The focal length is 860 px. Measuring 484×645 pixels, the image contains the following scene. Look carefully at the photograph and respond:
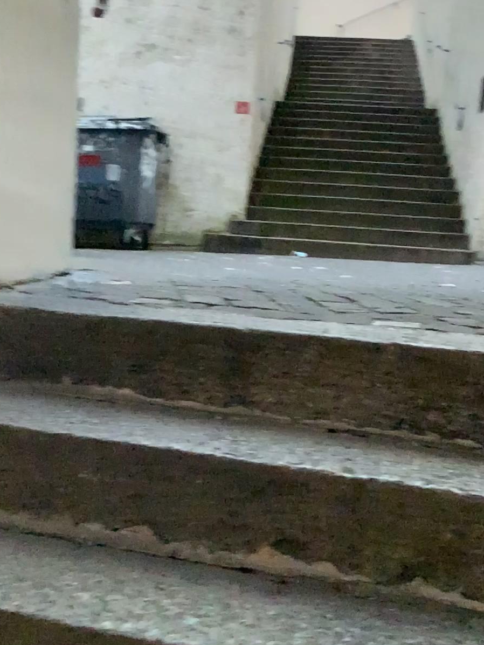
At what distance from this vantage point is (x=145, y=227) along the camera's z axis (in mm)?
2754

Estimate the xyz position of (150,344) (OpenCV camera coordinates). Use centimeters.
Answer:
(-18, 4, 166)

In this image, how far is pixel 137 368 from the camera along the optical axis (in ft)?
5.52

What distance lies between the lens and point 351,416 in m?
1.56

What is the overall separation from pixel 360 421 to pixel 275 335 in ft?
0.73

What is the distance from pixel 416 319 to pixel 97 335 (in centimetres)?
68

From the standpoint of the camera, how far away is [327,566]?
130 centimetres

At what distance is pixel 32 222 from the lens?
2375mm

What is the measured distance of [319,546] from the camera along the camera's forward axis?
4.30ft

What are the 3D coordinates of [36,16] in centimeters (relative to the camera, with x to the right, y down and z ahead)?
(-57, -84, 235)

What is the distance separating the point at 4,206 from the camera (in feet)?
7.23

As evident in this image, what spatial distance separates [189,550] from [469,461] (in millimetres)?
471

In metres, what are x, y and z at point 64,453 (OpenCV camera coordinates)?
(-0.29, 0.21, 1.42)

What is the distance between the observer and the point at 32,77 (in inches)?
92.1

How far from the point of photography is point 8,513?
145cm
